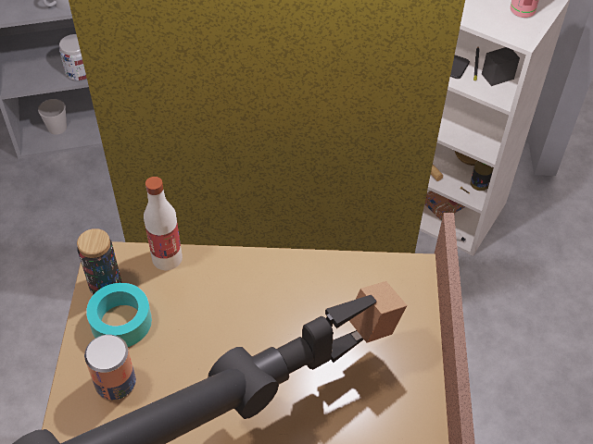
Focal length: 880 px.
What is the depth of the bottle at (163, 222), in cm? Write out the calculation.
Physical size: about 5.6 cm
Opposite edges: (145, 225), (176, 221)
Apparent size = sqrt((176 - 145)^2 + (225 - 221)^2) = 31 px
Distance from the camera = focal length * physical size / apparent size = 880 * 5.6 / 31 = 159.0 cm
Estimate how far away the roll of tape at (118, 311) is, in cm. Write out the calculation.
Physical size: about 12.2 cm
Opposite edges: (88, 303), (151, 321)
Apparent size = sqrt((151 - 88)^2 + (321 - 303)^2) = 66 px
Distance from the camera = focal length * physical size / apparent size = 880 * 12.2 / 66 = 162.7 cm
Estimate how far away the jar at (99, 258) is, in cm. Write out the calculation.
Physical size: about 6.2 cm
Opposite edges: (81, 265), (114, 254)
Apparent size = sqrt((114 - 81)^2 + (265 - 254)^2) = 35 px
Distance from the camera = focal length * physical size / apparent size = 880 * 6.2 / 35 = 155.9 cm
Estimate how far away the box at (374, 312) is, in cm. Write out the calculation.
Physical size: about 9.6 cm
Opposite edges: (355, 328), (397, 294)
Apparent size = sqrt((397 - 355)^2 + (328 - 294)^2) = 54 px
Distance from the camera = focal length * physical size / apparent size = 880 * 9.6 / 54 = 156.4 cm
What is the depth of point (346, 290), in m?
1.715
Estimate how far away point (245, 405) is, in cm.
138.7
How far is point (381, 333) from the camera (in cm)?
152.9
